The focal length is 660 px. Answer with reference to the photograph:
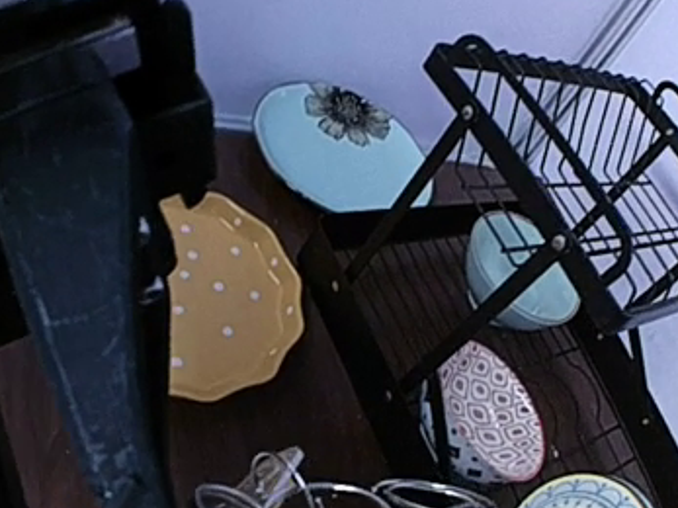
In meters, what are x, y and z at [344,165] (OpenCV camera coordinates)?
(0.007, -0.091, 0.678)

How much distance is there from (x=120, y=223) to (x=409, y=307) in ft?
1.718

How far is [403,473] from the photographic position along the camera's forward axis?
0.473 meters

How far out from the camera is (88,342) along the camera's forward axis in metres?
0.082

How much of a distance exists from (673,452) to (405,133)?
437 mm

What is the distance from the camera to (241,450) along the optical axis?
0.452m

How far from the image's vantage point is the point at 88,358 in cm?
8.2

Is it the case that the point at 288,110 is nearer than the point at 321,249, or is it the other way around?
the point at 321,249

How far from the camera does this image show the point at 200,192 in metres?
0.142

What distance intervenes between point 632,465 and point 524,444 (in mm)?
179

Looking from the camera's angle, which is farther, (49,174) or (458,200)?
(458,200)

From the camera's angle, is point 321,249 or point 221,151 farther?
point 221,151

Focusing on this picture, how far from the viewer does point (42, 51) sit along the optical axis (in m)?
0.095

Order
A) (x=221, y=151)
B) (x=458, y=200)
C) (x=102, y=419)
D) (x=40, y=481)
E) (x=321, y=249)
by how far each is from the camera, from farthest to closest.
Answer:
1. (x=458, y=200)
2. (x=221, y=151)
3. (x=321, y=249)
4. (x=40, y=481)
5. (x=102, y=419)

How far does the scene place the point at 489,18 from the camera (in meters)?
0.708

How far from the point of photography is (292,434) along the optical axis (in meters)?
0.475

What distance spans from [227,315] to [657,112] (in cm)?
41.0

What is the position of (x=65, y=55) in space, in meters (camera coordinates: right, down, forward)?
(-0.041, -0.031, 0.094)

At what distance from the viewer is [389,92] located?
2.506 ft

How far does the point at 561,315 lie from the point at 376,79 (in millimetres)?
345

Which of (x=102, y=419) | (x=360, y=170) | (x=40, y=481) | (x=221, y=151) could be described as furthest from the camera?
(x=360, y=170)

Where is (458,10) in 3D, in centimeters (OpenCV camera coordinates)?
(13.5, -26.4, 68.9)

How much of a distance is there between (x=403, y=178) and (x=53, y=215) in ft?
2.071
